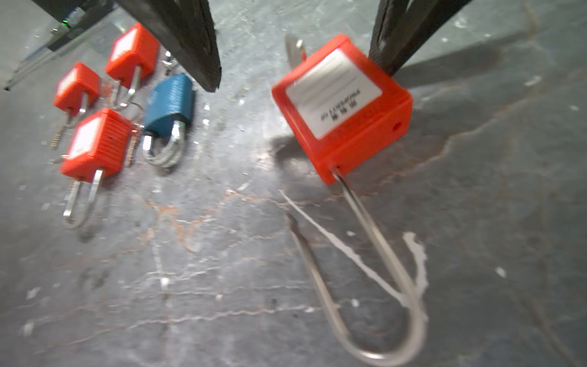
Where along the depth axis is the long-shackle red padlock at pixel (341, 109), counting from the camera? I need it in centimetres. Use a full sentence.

Seen from the camera, the long-shackle red padlock at pixel (341, 109) lies at a depth of 7.4 cm.

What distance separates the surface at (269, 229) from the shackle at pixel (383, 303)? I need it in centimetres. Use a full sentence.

The straight-line distance between the surface at (269, 229) and the shackle at pixel (383, 303) is 5.2 cm.

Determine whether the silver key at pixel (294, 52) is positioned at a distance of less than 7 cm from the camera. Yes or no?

No

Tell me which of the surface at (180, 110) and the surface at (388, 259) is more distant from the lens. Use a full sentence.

In terms of distance to the camera, between the surface at (180, 110) and the surface at (388, 259) the larger belongs to the surface at (180, 110).

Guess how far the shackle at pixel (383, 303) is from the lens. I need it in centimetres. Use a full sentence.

From the lens, the shackle at pixel (383, 303) is about 6.9 cm away.

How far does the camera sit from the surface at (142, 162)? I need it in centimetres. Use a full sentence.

The surface at (142, 162) is at a depth of 15.5 cm.

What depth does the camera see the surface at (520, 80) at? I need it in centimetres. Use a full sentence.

In camera coordinates, the surface at (520, 80) has a depth of 7.4 cm.

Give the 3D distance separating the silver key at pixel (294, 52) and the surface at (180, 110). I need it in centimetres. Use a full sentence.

The real-world distance between the silver key at pixel (294, 52) and the surface at (180, 110) is approximately 8.2 cm.

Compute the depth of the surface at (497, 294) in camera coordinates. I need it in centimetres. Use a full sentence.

Looking through the camera, the surface at (497, 294) is about 5.9 cm away.

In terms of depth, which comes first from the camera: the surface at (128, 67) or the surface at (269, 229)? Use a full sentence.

Out of the surface at (128, 67) and the surface at (269, 229), closest to the camera is the surface at (269, 229).

